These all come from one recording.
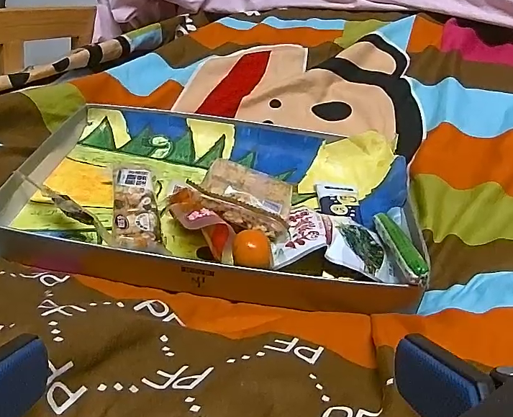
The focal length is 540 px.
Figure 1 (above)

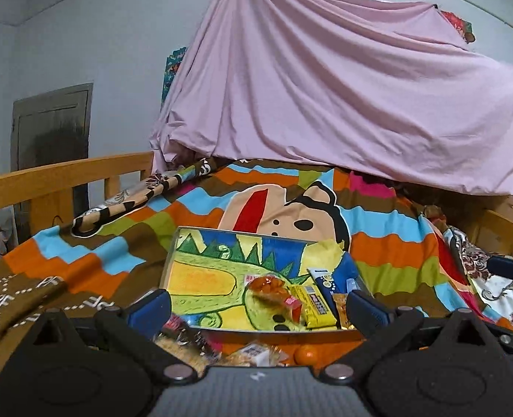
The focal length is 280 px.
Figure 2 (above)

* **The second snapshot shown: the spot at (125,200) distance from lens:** 22.4 inches
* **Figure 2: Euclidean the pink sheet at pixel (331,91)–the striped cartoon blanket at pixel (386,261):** 22.3 inches
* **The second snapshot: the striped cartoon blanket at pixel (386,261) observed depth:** 21.2 inches
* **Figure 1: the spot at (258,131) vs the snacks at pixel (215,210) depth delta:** 6.9 inches
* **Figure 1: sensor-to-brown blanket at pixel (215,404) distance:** 10.3 inches
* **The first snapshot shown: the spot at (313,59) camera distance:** 26.7 inches
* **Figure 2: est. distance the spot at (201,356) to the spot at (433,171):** 29.7 inches
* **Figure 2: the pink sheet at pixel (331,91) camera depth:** 31.9 inches
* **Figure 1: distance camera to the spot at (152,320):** 12.8 inches
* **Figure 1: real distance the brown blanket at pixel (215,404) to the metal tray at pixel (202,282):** 4.9 inches
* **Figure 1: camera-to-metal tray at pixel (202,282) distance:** 14.8 inches
